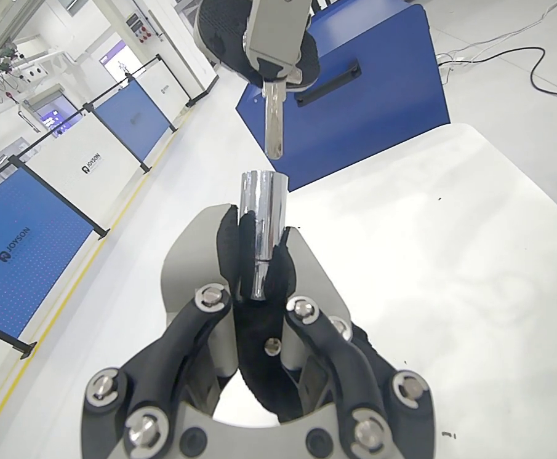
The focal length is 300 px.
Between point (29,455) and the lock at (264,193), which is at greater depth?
point (29,455)

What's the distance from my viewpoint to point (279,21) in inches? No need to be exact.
4 inches

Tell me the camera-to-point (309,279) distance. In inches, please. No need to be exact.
4 inches

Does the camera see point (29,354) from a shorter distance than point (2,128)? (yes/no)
yes

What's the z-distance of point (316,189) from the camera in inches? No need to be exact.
26 inches

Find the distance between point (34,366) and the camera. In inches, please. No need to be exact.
82 inches

